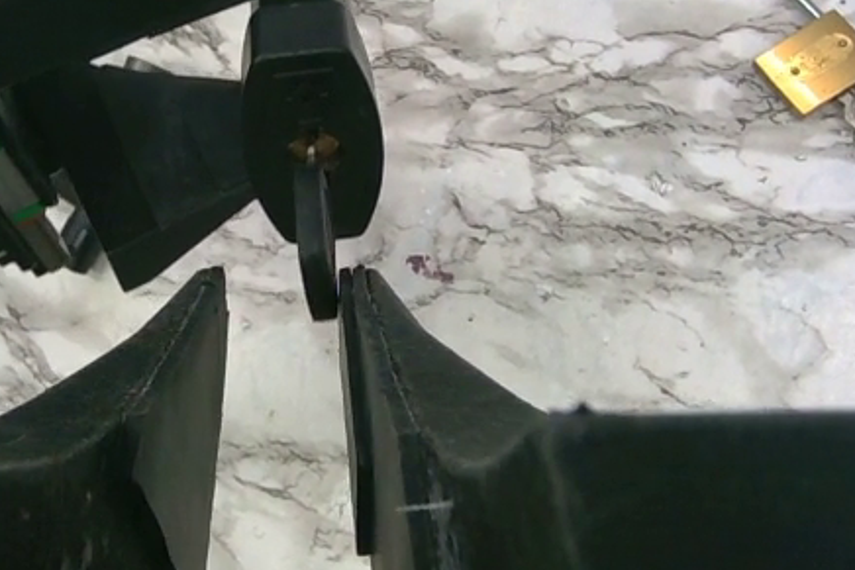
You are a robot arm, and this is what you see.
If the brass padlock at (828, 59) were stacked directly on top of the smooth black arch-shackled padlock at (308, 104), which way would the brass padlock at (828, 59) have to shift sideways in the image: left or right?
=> left
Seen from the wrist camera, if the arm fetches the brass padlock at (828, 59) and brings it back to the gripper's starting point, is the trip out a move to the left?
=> no
